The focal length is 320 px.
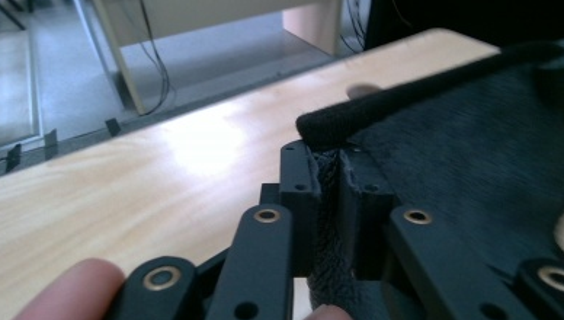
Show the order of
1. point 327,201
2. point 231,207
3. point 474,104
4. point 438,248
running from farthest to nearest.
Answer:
point 231,207 > point 474,104 > point 327,201 > point 438,248

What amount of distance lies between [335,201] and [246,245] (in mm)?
47

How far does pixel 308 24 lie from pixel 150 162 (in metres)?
1.97

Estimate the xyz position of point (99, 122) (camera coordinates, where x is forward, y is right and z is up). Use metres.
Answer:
(1.514, -0.863, 0.176)

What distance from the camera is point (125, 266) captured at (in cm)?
22.8

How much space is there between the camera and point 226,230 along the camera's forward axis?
248mm

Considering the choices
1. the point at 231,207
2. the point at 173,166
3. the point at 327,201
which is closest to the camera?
the point at 327,201

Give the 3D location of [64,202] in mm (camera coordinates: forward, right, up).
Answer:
(274, -187, -37)

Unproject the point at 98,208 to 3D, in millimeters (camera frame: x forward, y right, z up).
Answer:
(268, -155, -41)

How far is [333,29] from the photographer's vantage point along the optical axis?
6.148 feet

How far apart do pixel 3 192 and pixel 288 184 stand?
32.3 cm

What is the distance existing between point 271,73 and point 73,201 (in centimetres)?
161.5

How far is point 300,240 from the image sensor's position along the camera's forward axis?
0.267 feet

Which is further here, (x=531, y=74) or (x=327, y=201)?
(x=531, y=74)

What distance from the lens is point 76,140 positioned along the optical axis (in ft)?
4.66

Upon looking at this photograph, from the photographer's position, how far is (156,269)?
6.1 centimetres

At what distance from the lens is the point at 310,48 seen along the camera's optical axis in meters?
2.02

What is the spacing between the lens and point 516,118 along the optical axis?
0.523 feet

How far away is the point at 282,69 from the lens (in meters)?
1.83

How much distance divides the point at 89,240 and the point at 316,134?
0.22 m

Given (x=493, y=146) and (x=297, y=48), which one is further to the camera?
(x=297, y=48)

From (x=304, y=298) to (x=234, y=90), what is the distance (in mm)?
1551

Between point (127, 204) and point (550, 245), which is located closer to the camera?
point (550, 245)
